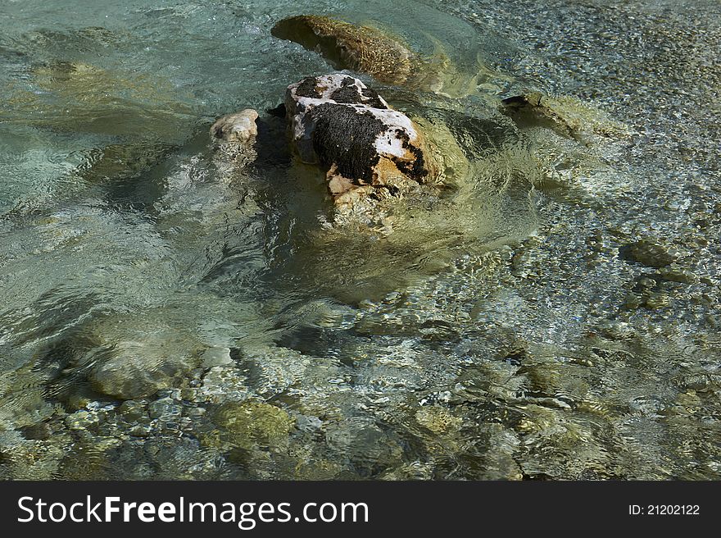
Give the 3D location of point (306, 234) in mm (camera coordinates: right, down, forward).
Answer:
(-276, -176, 3754)

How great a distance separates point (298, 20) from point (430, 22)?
1131 millimetres

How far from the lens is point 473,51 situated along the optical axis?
19.2ft

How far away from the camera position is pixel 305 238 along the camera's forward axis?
3.73 m

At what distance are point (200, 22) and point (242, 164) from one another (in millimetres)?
2377

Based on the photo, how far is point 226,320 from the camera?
10.5ft

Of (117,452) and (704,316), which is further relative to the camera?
(704,316)

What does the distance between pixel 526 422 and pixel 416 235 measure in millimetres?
1346

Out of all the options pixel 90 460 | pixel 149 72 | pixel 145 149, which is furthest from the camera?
pixel 149 72

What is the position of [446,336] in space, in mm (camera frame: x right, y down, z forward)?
(364, 285, 3129)

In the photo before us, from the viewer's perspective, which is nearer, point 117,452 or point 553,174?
point 117,452

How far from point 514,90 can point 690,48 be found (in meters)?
1.59

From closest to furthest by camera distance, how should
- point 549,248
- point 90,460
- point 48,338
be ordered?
point 90,460 → point 48,338 → point 549,248

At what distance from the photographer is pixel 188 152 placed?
4512 millimetres

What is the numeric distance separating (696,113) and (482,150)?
1.54 m

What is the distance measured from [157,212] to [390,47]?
2565 millimetres

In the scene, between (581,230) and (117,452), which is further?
(581,230)

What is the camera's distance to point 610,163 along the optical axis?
441 centimetres

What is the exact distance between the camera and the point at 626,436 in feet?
8.54

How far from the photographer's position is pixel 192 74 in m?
5.45

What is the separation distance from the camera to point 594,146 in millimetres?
4590

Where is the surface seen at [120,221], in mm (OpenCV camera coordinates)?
(-1255, -247, 3887)

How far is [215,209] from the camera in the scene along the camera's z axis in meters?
3.99
